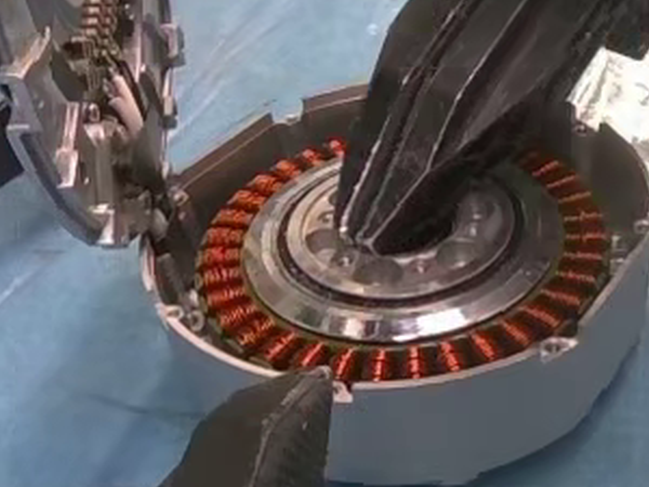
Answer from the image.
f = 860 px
Estimate the camera's range to the housing at (x=455, y=407).
Options: 6 centimeters | 13 centimeters
13 centimeters

Estimate the camera's range to the spot at (x=528, y=273).
Options: 7 centimeters | 14 centimeters
14 centimeters

Estimate the camera's range to the spot at (x=288, y=423).
Options: 25 centimeters | 9 centimeters | 17 centimeters | 12 centimeters
9 centimeters

